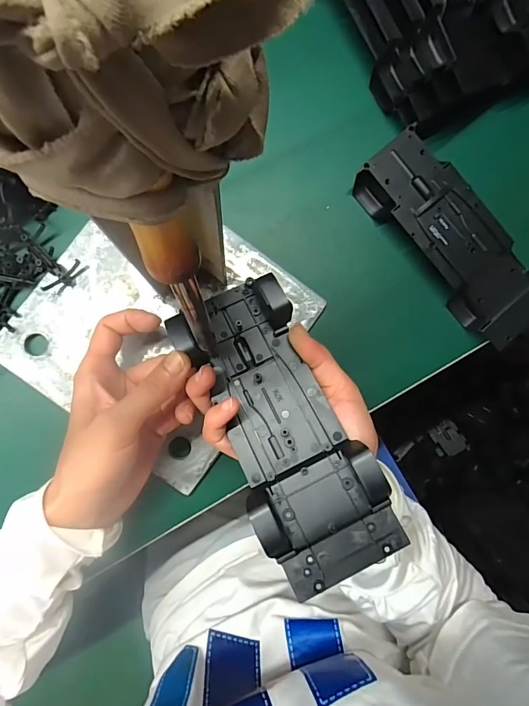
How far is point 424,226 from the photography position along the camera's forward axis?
0.319m

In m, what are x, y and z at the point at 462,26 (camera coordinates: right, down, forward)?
(0.161, -0.265, 0.313)

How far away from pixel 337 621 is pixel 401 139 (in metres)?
0.408

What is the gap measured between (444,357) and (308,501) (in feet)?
0.616

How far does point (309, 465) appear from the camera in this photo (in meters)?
0.238

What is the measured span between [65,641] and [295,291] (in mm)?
488

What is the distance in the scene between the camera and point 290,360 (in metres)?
0.259

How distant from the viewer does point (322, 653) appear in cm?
31.0

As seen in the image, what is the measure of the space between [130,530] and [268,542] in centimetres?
35.2

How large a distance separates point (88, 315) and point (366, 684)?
0.313 meters

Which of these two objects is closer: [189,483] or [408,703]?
[408,703]

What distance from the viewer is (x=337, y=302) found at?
33.1cm

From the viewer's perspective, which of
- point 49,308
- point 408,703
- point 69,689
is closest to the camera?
point 408,703

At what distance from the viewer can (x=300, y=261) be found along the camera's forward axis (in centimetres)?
33.3

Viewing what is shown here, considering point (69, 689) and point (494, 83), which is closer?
point (494, 83)

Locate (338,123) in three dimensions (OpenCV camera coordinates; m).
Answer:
(0.065, -0.203, 0.341)

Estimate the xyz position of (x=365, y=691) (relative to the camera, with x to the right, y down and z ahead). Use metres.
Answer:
(0.059, 0.196, 0.223)

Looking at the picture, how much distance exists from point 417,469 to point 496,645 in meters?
0.739

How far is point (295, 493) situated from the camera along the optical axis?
231mm

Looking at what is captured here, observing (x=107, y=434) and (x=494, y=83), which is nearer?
(x=107, y=434)

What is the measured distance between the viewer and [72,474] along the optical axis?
0.751 ft

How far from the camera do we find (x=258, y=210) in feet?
1.081

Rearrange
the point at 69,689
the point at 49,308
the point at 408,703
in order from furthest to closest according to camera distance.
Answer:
the point at 69,689
the point at 49,308
the point at 408,703
